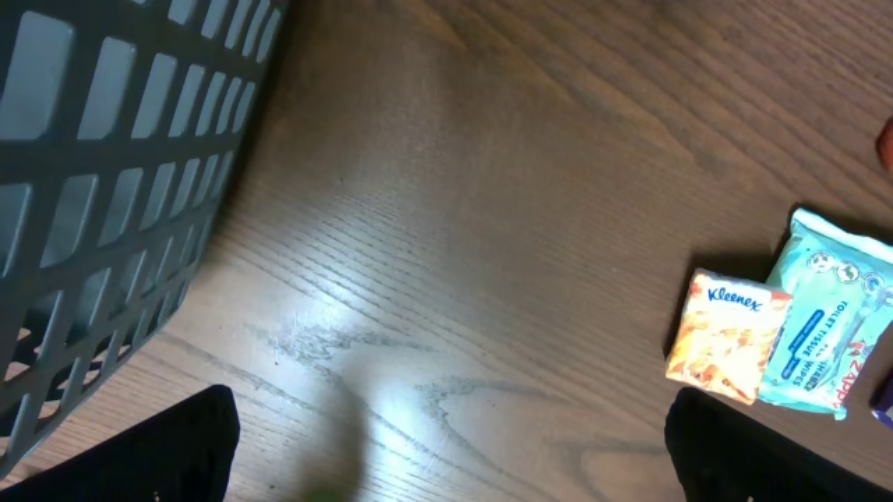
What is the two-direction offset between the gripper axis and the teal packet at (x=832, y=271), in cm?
To center the teal packet at (x=832, y=271) on the tool axis, the gripper moves 24.2 cm to the right and 6.3 cm down.
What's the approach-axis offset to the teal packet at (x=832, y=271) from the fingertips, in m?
That'd be 0.178 m.
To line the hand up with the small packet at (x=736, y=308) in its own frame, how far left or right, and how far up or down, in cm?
Shift 18.0 cm to the right and 8.4 cm down.
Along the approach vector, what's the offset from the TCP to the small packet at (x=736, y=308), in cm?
16.7 cm or so.
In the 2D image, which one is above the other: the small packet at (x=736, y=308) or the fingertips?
The small packet at (x=736, y=308) appears above the fingertips in the 2D image.
